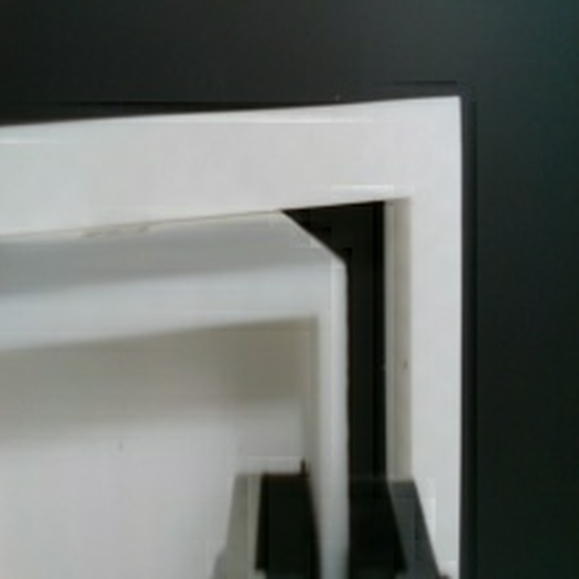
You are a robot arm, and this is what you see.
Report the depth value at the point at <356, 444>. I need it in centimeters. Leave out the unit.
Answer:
19.1
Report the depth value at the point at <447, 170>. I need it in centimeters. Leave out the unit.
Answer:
15.6
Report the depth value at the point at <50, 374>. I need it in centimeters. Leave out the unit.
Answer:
9.6
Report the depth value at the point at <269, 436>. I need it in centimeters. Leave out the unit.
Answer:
10.1
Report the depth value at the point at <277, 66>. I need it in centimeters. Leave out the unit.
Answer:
17.4
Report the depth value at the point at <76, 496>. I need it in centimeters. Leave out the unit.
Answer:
9.9
